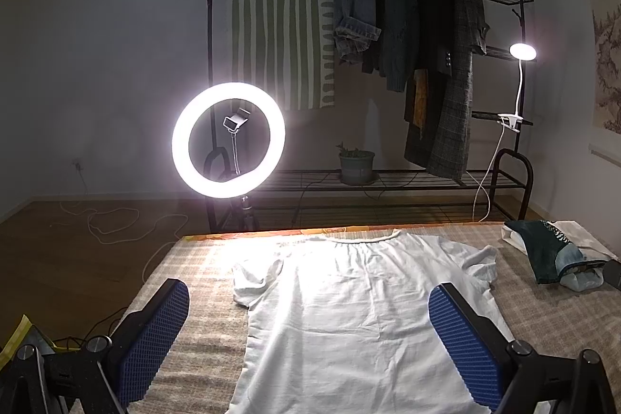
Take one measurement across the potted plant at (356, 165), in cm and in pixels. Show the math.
Physical size ≈ 15.3 cm
Opposite edges: (356, 148), (356, 184)
Apparent size = 184 − 148 = 36 px
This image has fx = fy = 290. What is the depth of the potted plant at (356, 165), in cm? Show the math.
Depth = focal length × physical size / apparent size = 290 × 15.3 / 36 = 123.2 cm
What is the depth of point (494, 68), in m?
1.354
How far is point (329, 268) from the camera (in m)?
0.544
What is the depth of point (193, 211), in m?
1.567
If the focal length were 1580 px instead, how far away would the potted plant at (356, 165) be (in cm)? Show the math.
Depth = focal length × physical size / apparent size = 1580 × 15.3 / 36 = 671.5 cm
